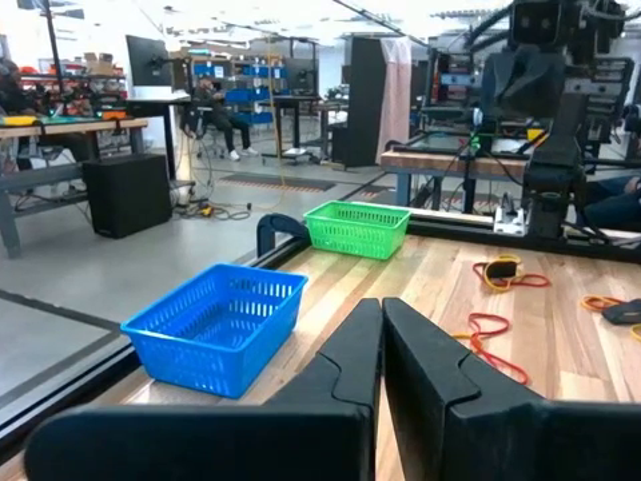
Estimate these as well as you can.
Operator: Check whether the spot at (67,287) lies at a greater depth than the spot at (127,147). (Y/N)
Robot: N
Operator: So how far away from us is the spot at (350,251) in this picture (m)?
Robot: 0.67 m
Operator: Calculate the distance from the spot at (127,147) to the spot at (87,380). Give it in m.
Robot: 3.83 m
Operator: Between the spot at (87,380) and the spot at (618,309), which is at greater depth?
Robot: The spot at (618,309)
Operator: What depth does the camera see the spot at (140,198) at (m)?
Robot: 3.46 m
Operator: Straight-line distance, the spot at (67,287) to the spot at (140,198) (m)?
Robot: 1.09 m
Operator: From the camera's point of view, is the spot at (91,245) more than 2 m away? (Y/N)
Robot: Y
